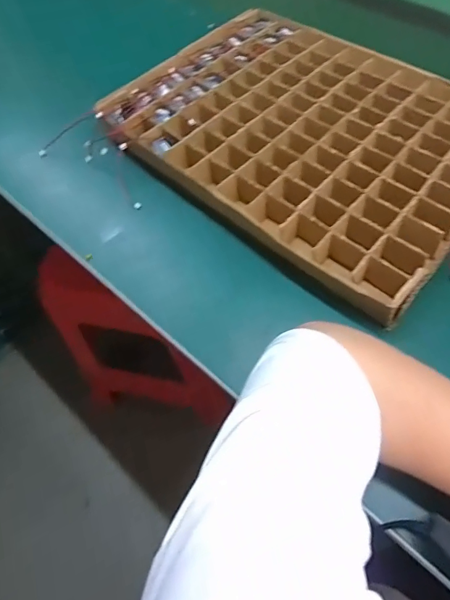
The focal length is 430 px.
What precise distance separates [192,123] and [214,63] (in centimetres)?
11.6

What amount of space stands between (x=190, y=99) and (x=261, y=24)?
177 millimetres

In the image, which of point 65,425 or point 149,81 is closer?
point 149,81

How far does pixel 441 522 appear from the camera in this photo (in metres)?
0.287

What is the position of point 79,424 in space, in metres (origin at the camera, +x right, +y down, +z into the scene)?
(-0.335, 0.282, 1.177)

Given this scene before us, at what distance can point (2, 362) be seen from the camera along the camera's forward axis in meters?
1.216

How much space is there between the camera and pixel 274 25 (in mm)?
545

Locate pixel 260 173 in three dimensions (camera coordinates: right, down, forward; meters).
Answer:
(0.040, -0.140, 0.459)

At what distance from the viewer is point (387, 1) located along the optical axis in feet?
2.113

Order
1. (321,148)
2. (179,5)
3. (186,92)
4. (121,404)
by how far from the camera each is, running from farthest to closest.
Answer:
(121,404) → (179,5) → (186,92) → (321,148)

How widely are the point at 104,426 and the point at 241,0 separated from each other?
0.964 m

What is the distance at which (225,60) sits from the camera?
520mm

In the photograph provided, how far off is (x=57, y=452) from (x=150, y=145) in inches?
35.33

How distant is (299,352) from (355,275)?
0.105 metres

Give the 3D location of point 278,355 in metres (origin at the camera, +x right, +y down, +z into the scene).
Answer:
(0.038, 0.036, 0.306)

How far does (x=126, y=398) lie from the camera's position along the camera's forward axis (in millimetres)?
1065

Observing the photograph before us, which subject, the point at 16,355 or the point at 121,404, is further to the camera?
the point at 16,355

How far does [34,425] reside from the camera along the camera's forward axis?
1.168 m

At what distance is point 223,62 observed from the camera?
52.0cm

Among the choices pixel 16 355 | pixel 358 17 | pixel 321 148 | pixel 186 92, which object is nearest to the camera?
pixel 321 148

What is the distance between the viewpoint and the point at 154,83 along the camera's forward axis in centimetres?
51.5

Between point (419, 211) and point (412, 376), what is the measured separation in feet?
0.564
